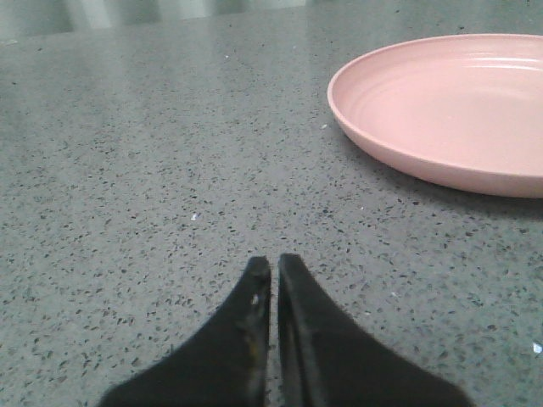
1. Give me the depth of the speckled grey worktop at column 153, row 170. Roughly is fine. Spell it out.
two hundred sixty-five millimetres
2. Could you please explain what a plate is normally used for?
A plate is normally used for holding or serving food.
3. Tell me: the pink plate at column 450, row 106 or the surface at column 147, row 337, which is nearer the camera?
the surface at column 147, row 337
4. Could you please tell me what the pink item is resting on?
The pink item is resting on a speckled grey surface.
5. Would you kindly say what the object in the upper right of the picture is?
A pink plate
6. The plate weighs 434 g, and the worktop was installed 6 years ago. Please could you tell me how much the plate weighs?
The plate weighs 434 g.
7. Given 100 millimetres, is the surface at column 439, row 59 nearer the camera than that?
nope
8. Let me know the depth of the surface at column 366, row 354. Roughly is fine. Spell it out.
sixty-five millimetres
